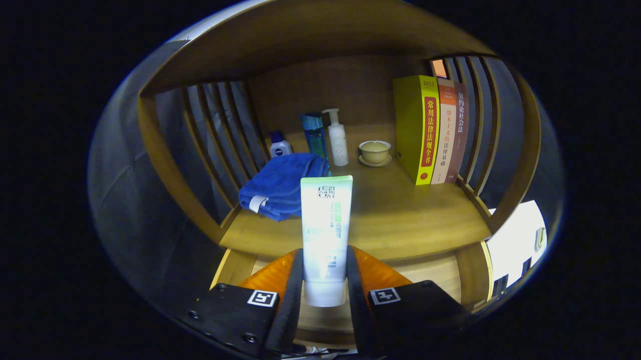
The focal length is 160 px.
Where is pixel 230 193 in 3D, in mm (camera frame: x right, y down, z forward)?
(-228, 32, 340)

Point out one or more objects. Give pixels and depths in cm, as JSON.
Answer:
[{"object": "white pump bottle", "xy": [337, 137], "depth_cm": 41.1}, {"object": "tall teal bottle", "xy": [314, 134], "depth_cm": 39.9}, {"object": "saucer", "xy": [370, 164], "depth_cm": 41.6}, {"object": "thin orange-and-white book", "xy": [445, 130], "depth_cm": 22.7}, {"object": "crumpled blue towel", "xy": [280, 185], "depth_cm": 31.3}, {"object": "thick yellow book", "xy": [416, 127], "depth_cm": 26.5}]

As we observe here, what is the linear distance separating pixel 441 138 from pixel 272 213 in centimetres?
36.8

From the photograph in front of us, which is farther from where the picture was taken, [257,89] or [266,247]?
[257,89]

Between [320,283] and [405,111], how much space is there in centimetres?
38.7

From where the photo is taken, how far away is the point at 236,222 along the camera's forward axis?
0.311 metres

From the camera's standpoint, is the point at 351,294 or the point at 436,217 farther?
the point at 436,217

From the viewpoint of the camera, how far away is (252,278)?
7.9 cm

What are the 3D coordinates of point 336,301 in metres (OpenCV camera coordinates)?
(0.009, 0.116, 0.097)

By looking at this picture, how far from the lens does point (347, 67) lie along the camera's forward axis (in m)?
0.311

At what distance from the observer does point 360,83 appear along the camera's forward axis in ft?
1.113

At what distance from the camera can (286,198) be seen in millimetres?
293

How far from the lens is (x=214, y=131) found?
0.958ft

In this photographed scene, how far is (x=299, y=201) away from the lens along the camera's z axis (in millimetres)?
287

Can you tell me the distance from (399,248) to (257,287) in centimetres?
20.0

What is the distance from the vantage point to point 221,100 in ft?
0.972

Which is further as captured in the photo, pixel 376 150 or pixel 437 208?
pixel 376 150

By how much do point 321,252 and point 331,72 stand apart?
0.448m
